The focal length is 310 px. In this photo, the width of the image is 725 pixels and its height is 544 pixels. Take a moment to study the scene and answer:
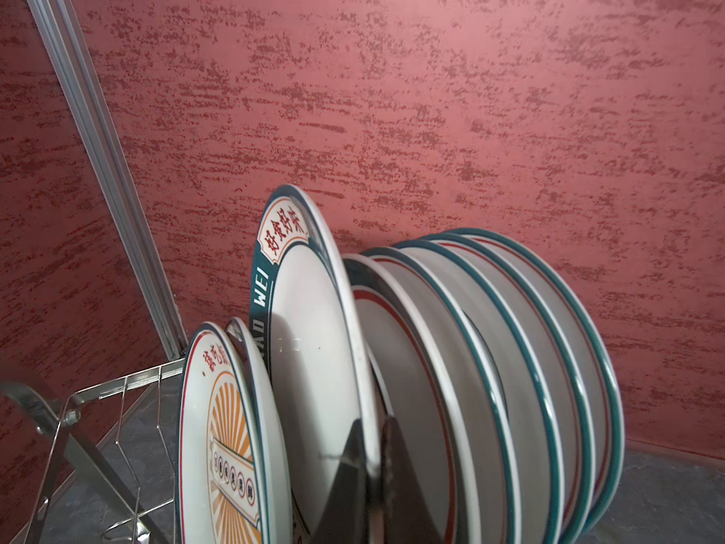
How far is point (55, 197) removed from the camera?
452 mm

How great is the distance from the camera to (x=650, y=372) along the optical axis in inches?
19.67

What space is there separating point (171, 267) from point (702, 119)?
81.5 cm

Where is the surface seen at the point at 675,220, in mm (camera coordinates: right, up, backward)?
(393, 61, -373)

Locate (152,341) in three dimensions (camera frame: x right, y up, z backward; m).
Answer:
(-0.448, -0.138, -0.666)

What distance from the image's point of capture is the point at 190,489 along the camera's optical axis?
0.24m

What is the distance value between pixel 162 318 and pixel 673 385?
0.96 m

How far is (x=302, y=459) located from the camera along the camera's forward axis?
16.3 cm

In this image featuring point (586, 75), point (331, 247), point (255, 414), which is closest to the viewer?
point (331, 247)

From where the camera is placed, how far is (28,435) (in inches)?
18.41

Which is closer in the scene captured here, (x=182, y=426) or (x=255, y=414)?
(x=255, y=414)

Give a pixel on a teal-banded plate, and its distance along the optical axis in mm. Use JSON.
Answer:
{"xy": [311, 330], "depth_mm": 163}

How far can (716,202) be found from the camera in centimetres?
35.4

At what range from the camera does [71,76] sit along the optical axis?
428mm

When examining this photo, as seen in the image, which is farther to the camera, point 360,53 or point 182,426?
point 360,53

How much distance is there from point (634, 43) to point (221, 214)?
57.5 centimetres

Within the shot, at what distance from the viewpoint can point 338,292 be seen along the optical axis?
91 millimetres
